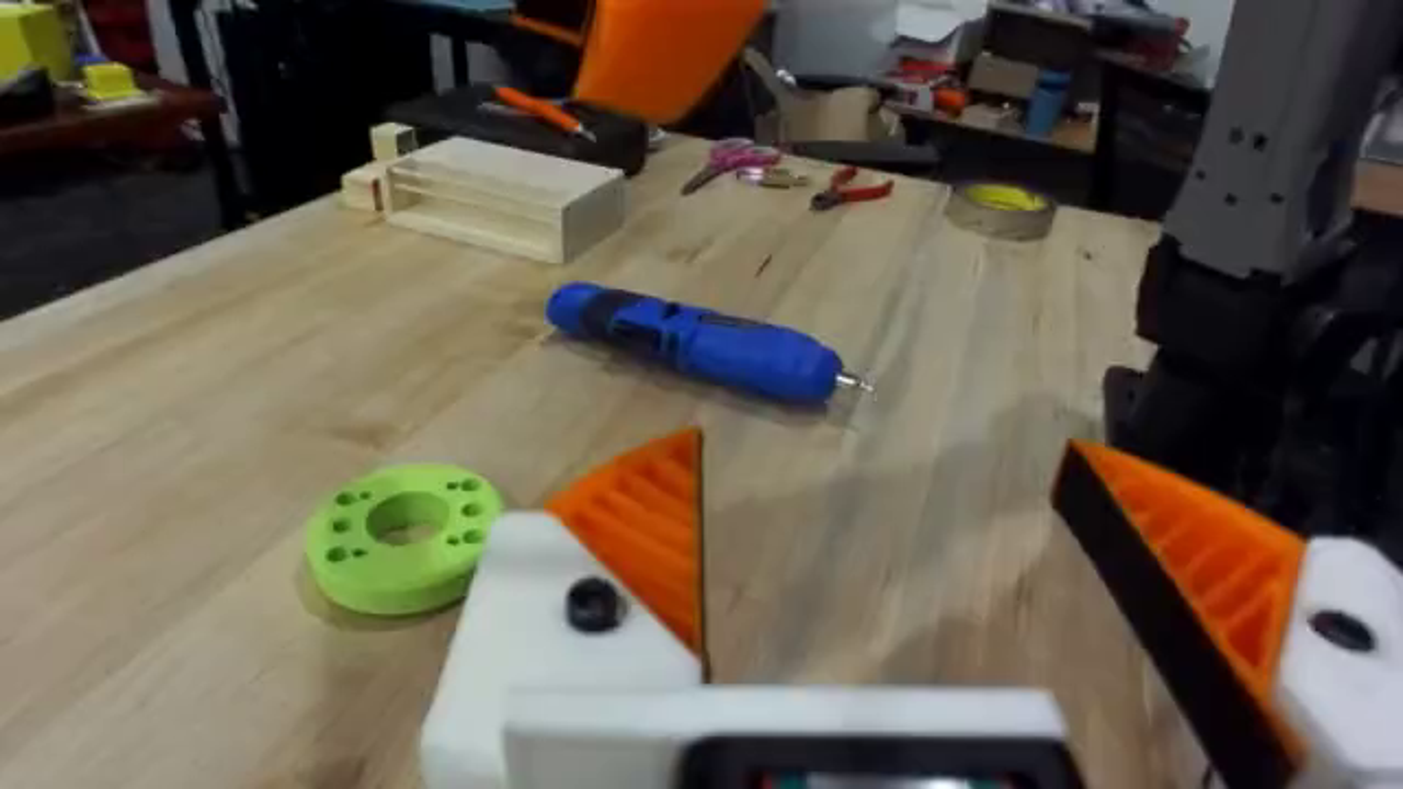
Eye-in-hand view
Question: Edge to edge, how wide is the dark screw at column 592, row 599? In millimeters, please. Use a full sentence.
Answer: A grasp on the dark screw at column 592, row 599 requires a jaw opening of about 11 millimeters.

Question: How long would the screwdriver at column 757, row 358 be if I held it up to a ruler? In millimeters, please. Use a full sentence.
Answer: The estimate for the length of the screwdriver at column 757, row 358 is 229 millimeters.

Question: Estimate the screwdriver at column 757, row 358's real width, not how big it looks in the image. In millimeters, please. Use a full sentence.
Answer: The width across the screwdriver at column 757, row 358 works out to 42 millimeters.

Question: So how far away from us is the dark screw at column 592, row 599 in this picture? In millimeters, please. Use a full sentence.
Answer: The dark screw at column 592, row 599 sits 155 millimeters from the camera.

